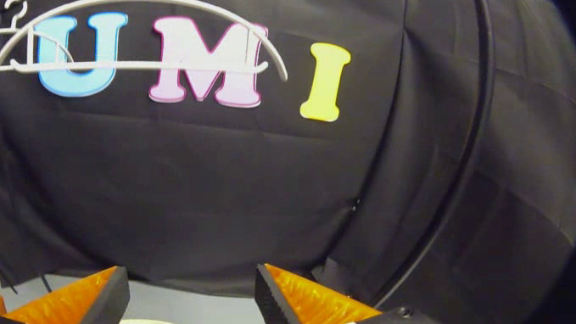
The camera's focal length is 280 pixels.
- Tell me which of the surface at (228, 292) and the surface at (142, 60) sits nearer to the lens.
= surface at (142, 60)
- Okay, how far behind the surface at (80, 159) does the surface at (332, 219) sit in meters? Roughly is fine. Leave out the unit.
= 0.50
- How far is the surface at (80, 159) away from the surface at (378, 19) in meters? Roughly is fine. Leave out the unit.
= 1.23
- depth check: the surface at (384, 159) beyond the surface at (378, 19)? Write 1 for yes and 0 for no.
= 1
- Could you estimate how far the surface at (47, 166) is from the camera in meters? Roughly is fine. Leave out the unit.
= 0.62
- Can you measure the surface at (332, 219) to the surface at (384, 159) in meters? Roughly is fine. Leave out the unit.
= 0.36
